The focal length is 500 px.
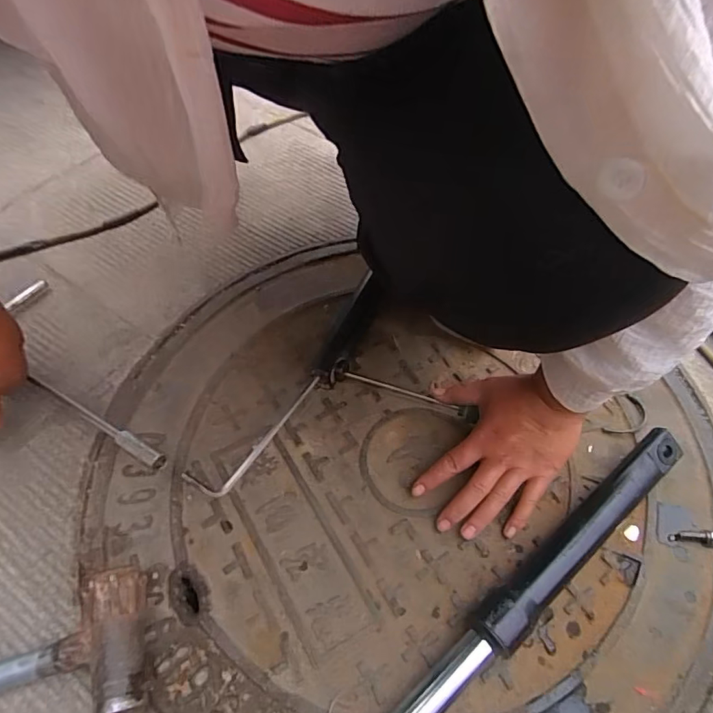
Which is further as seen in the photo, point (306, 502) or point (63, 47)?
point (306, 502)

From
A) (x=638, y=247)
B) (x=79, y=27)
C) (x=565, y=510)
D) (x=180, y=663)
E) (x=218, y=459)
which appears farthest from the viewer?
(x=218, y=459)

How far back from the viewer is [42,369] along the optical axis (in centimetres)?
55.6

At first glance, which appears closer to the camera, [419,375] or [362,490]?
[362,490]

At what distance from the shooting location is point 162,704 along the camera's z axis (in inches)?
14.73

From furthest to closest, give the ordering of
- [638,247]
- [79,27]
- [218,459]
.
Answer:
[218,459] > [79,27] > [638,247]

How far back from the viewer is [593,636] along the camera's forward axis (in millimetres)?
374

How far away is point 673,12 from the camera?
110mm

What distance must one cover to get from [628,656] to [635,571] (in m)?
0.070

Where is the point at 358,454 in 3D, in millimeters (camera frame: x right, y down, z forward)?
(4, 97, 484)

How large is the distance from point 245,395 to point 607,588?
39.0 centimetres

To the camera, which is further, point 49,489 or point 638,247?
point 49,489

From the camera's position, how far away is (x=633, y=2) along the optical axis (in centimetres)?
11.6

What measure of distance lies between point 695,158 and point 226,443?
1.485ft

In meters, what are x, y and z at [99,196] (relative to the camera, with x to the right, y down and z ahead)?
(-0.323, -0.199, 0.712)

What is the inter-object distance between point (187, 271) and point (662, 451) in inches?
21.46

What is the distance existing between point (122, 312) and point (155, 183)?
288 millimetres

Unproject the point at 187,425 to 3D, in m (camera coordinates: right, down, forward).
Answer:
(-0.162, 0.071, 0.512)

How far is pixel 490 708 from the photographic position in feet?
1.155

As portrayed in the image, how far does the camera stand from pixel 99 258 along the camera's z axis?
2.145 feet

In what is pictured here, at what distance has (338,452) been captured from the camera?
0.488 m

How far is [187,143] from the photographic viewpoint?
10.63 inches

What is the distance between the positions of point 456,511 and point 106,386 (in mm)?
372
